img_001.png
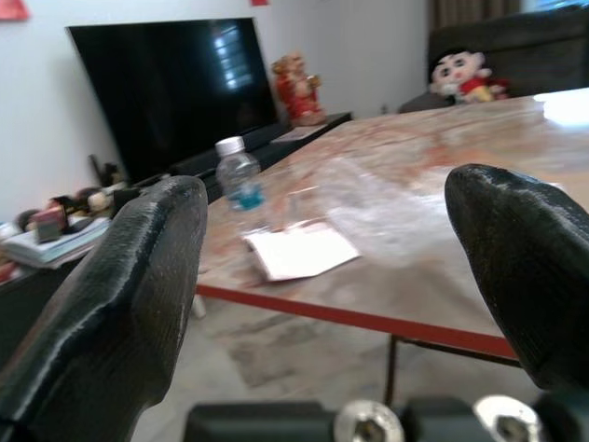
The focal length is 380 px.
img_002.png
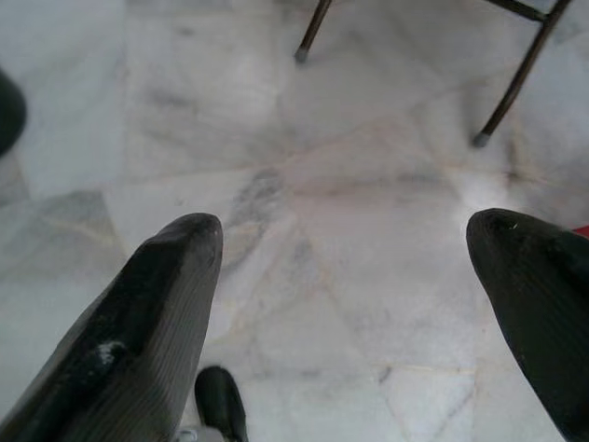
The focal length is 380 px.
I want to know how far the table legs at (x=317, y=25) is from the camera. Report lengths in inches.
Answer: 31.0
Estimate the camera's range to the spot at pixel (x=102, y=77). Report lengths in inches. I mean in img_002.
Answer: 32.4
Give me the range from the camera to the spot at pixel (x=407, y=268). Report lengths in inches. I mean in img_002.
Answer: 28.0
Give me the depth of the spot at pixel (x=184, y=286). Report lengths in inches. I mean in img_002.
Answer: 2.7
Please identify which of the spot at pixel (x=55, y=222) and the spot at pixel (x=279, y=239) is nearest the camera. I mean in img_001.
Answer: spot at pixel (x=279, y=239)
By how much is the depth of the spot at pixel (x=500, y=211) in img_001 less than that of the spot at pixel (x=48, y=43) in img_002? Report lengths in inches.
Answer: 30.4
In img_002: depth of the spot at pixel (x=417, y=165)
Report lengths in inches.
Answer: 30.7
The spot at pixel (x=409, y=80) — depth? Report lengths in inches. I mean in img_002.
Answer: 33.1
